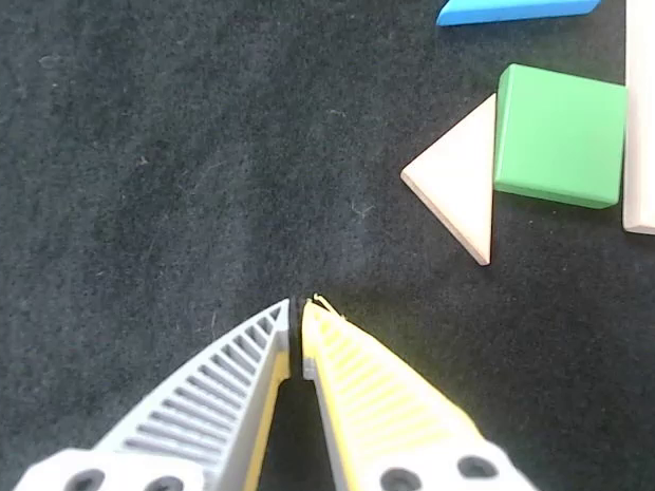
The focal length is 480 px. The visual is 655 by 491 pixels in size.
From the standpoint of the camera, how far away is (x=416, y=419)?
85 millimetres

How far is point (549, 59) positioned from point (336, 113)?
0.218 feet

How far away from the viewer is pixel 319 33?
14.2cm

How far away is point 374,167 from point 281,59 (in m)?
0.042

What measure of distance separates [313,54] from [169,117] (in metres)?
0.046

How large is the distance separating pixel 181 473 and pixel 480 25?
0.141m

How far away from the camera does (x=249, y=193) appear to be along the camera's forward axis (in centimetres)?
13.9

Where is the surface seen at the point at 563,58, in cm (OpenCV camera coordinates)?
(7.1, -5.6, 14.5)

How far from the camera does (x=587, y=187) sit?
13.6 centimetres

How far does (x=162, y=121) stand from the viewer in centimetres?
14.0

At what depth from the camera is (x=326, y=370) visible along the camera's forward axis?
10.1 cm

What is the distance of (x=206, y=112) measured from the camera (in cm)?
14.0

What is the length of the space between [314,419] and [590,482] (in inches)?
3.10

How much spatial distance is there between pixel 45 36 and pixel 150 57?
31 mm

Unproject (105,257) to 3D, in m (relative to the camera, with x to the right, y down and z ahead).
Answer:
(-0.063, 0.003, 0.137)

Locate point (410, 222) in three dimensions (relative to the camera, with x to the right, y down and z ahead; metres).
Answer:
(0.024, -0.007, 0.140)

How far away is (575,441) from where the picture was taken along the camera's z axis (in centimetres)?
13.6

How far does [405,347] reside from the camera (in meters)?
0.138
